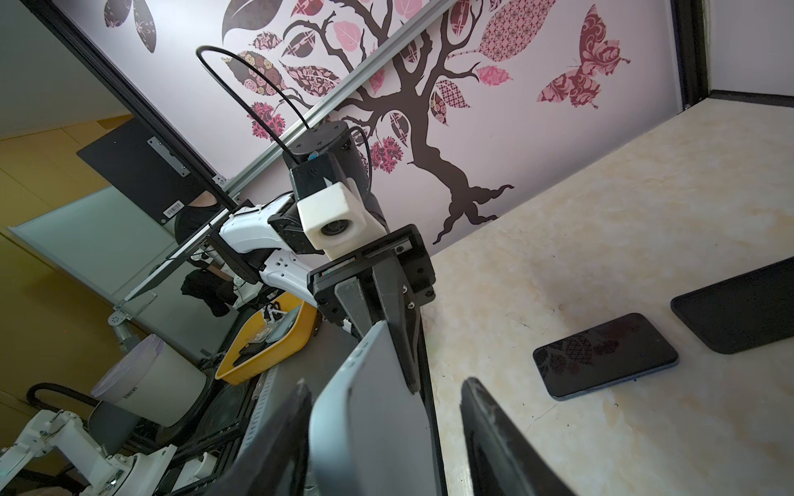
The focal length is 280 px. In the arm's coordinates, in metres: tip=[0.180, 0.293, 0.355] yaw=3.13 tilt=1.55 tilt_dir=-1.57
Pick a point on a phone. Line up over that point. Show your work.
Phone: at (621, 350)
Spot straight below the gripper: (382, 394)
Gap right in the image ≈ 0.157 m
Gap up in the image ≈ 0.182 m
Image right, in the arm's axes = (cos(yaw), sin(yaw)) = (cos(3.13), sin(3.13)) = (-1.000, 0.012)
Image up, in the arm's axes = (-sin(yaw), cos(yaw)) = (-0.012, -1.000)
Move = gap right * image right + gap up * image up = 0.157 * (-1.000, 0.012) + 0.182 * (-0.012, -1.000) = (-0.159, -0.180) m
Target = tip + move = (0.180, 0.293) + (-0.159, -0.180) = (0.021, 0.113) m
Length of the move = sqrt((-0.159)^2 + (-0.180)^2) = 0.240 m
Lined up before moving (within 0.02 m)? 0.240 >= 0.02, so no
